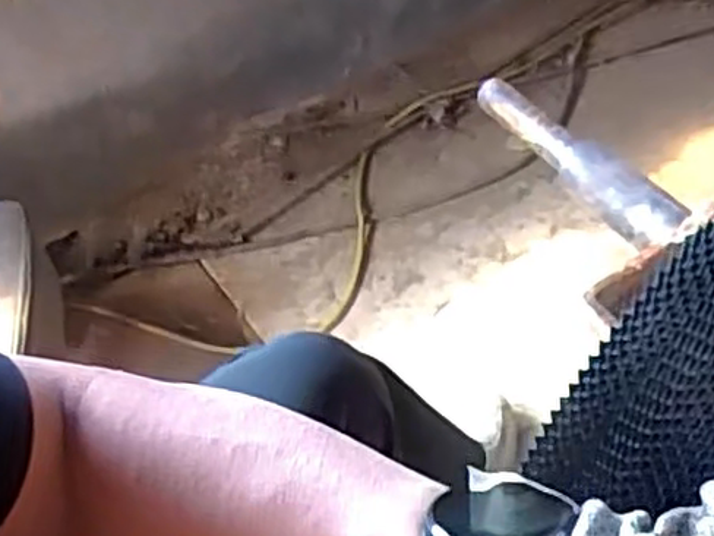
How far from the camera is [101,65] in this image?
1232mm

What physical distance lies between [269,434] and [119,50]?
98.1 centimetres

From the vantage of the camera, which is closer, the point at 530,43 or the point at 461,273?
the point at 461,273

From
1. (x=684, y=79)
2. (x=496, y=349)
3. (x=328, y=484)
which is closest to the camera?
(x=328, y=484)

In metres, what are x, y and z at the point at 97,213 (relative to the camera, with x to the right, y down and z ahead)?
(-0.357, -0.075, 1.332)

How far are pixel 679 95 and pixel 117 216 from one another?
0.871 meters

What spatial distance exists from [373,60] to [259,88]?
0.205m

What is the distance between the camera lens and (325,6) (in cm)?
144.3

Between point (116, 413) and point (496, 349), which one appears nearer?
point (116, 413)

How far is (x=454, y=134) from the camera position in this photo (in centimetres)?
139.5

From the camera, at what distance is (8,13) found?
1128 millimetres

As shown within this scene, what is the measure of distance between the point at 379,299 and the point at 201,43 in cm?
45.3

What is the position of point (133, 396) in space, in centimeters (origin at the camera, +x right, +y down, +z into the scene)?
(-8.8, 5.0, 38.1)

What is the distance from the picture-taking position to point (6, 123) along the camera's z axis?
120.8cm

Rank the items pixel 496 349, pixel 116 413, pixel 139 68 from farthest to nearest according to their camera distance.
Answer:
pixel 139 68, pixel 496 349, pixel 116 413

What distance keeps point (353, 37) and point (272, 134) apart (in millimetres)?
217

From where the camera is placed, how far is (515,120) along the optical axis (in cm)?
79.6

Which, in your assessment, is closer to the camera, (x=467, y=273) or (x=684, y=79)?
(x=467, y=273)

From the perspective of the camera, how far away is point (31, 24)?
114.8cm

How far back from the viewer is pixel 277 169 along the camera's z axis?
1.404m

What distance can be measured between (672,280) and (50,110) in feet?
3.329

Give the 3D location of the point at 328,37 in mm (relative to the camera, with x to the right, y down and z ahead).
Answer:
(-42, -341, 1421)

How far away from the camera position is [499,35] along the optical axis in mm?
1514
